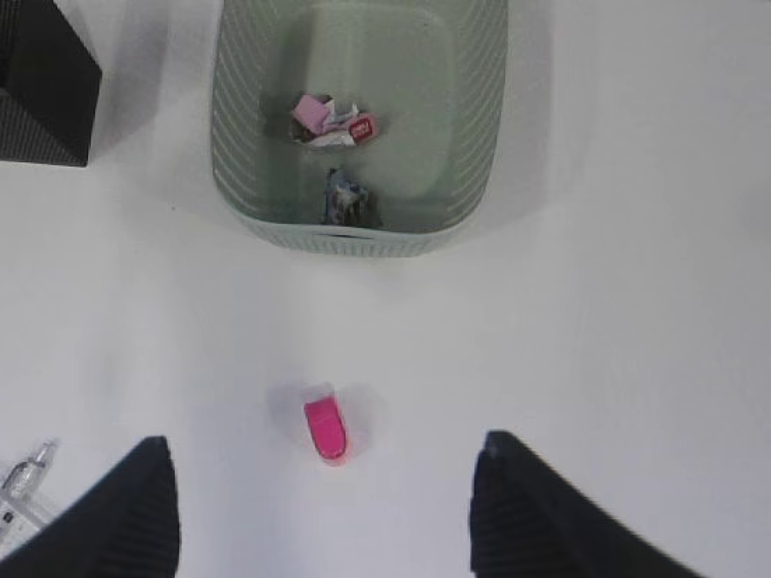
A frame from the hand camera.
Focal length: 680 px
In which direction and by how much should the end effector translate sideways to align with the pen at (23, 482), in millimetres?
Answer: Left by 175 mm.
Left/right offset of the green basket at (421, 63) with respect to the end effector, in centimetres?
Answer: Right by 7.7 cm.
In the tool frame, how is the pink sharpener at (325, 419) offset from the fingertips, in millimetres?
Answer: Right by 7 mm, down by 146 mm, forward by 231 mm.
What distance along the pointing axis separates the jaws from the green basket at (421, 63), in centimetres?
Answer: About 39.0 cm.
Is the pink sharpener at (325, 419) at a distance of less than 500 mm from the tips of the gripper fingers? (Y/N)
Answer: Y.
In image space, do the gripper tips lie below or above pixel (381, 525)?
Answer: Above.
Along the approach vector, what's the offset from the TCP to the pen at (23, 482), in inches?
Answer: About 9.5 in.
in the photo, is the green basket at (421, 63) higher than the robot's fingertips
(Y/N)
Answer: Y.
